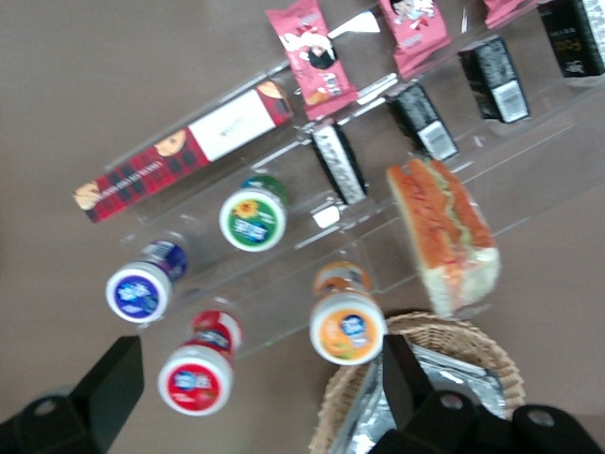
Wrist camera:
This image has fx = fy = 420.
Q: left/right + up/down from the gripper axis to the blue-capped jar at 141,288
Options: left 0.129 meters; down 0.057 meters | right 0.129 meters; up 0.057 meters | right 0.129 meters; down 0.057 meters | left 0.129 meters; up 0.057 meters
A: left 0.129 meters; down 0.057 meters
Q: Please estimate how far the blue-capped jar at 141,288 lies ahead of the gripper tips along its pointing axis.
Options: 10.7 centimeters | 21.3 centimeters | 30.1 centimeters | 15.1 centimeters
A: 21.3 centimeters
